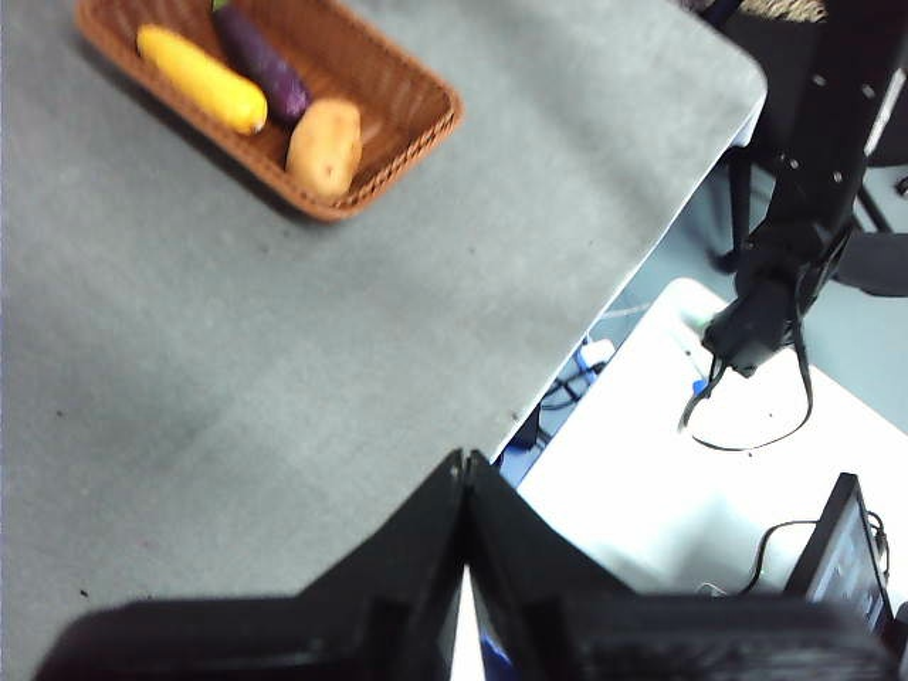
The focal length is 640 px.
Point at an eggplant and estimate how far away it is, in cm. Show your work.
Pixel: (253, 57)
Opposite edges: (242, 71), (273, 47)
Span in pixels = √((273 - 242)² + (71 - 47)²) = 39 px
Physical span ≈ 3.6 cm
Distance from the camera = focal length · physical span / span in pixels = 640 · 3.6 / 39 = 59.1 cm
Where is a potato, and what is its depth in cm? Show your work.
Pixel: (327, 142)
Opposite edges: (293, 135), (359, 157)
Span in pixels = √((359 - 293)² + (157 - 135)²) = 70 px
Physical span ≈ 5.6 cm
Distance from the camera = focal length · physical span / span in pixels = 640 · 5.6 / 70 = 51.2 cm
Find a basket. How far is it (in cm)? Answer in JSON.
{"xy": [412, 109], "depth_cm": 61.4}
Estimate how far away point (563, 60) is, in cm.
74.6
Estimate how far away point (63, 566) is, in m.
0.405
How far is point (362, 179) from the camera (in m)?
0.583
